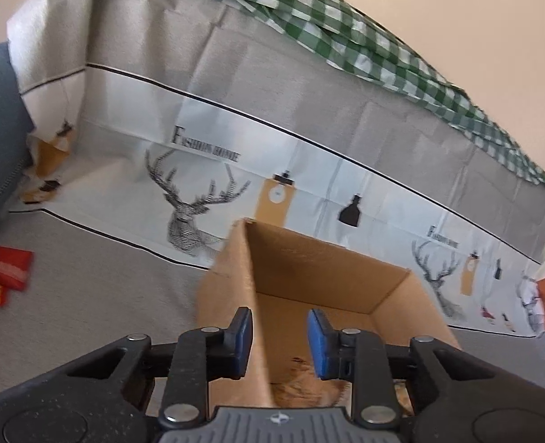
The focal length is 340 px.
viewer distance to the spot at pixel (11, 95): 11.6 inches
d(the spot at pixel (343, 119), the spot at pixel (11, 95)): 21.6 inches
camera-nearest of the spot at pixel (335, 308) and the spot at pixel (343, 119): the spot at pixel (335, 308)
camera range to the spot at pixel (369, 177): 26.1 inches
